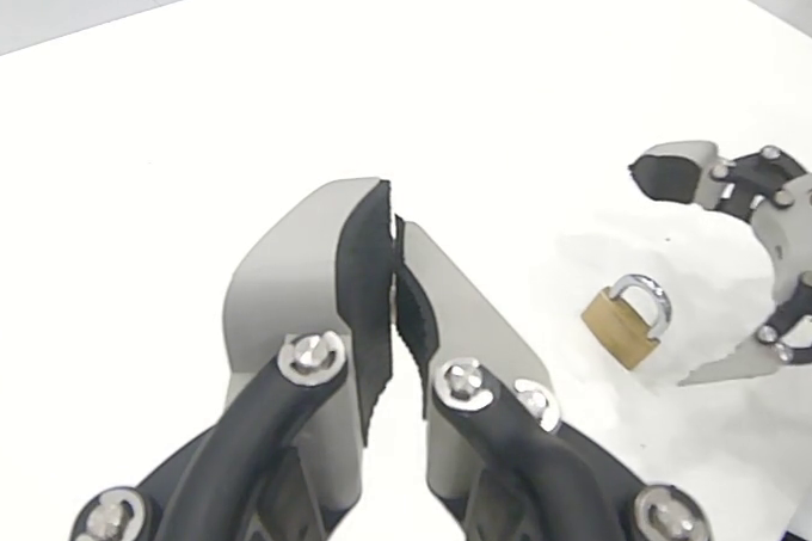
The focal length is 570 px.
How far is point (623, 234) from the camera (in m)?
0.416
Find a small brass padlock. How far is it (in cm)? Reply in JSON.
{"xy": [613, 320], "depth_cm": 34.5}
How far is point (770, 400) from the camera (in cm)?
35.2
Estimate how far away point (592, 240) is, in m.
0.409
